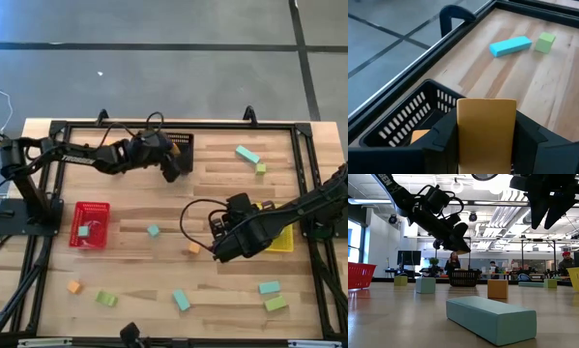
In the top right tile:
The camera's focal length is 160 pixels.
Distance of the orange block @ [486, 130] from the lens?
A) 13.2cm B) 4.9cm C) 8.1cm D) 3.0cm
Answer: C) 8.1cm
Distance of point [352, 44] from the lens?
A) 41.4cm B) 88.8cm C) 190.5cm
Answer: C) 190.5cm
Distance of point [392, 45] from the lens?
A) 186.8cm B) 93.1cm
Answer: A) 186.8cm
Distance of point [349, 63] from the lens?
A) 168.1cm B) 516.4cm C) 355.2cm D) 244.4cm
Answer: A) 168.1cm
Distance of point [494, 136] from the lens?
A) 8.1cm B) 15.7cm
Answer: A) 8.1cm
Distance of point [404, 29] from the lens?
A) 142.7cm B) 96.7cm C) 210.8cm
Answer: C) 210.8cm
Tell me the distance between point [349, 63] and the orange block @ [486, 130].
A) 354.5cm B) 203.3cm
Answer: B) 203.3cm
